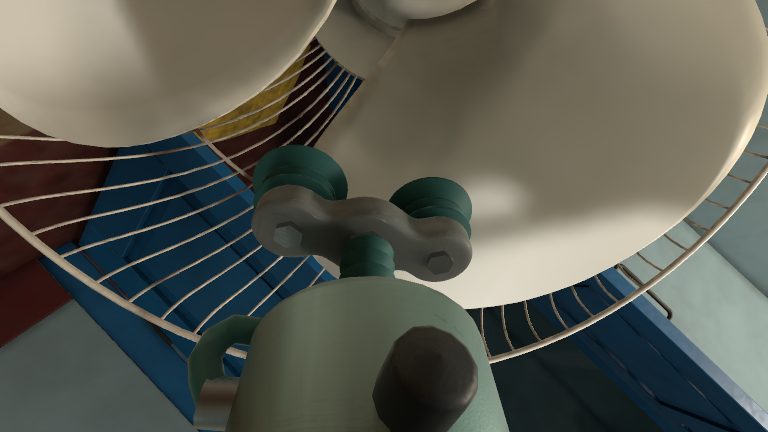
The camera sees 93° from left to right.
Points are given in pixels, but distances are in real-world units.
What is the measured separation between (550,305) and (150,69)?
1232 mm

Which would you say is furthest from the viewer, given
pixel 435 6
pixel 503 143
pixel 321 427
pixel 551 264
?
pixel 551 264

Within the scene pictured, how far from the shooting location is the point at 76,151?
2.137 feet

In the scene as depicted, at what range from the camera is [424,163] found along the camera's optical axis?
18.3cm

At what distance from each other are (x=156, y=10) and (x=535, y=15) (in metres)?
0.14

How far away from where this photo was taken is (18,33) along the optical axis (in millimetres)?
124

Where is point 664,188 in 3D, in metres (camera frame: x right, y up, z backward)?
(0.136, 0.013, -0.178)

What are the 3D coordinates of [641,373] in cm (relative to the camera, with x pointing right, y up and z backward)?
(72.4, -44.3, -102.7)

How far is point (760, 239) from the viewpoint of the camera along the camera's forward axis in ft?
4.75

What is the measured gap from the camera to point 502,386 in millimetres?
2130

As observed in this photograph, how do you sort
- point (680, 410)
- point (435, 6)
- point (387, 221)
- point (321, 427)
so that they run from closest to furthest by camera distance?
1. point (321, 427)
2. point (387, 221)
3. point (435, 6)
4. point (680, 410)

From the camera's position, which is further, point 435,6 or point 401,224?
point 435,6

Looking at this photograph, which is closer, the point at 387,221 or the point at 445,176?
the point at 387,221

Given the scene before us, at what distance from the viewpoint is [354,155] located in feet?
0.61

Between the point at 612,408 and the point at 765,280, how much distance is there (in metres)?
1.05

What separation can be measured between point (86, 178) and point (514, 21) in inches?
33.58

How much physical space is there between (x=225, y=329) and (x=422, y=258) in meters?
0.06

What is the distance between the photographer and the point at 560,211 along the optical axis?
0.18 meters

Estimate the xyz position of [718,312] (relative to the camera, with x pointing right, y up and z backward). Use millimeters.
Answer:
(1307, -377, -1426)

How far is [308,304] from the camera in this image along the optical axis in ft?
0.21

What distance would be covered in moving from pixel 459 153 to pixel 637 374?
1.22m

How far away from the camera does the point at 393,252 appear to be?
0.362 feet

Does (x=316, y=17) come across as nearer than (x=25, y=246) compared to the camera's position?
Yes
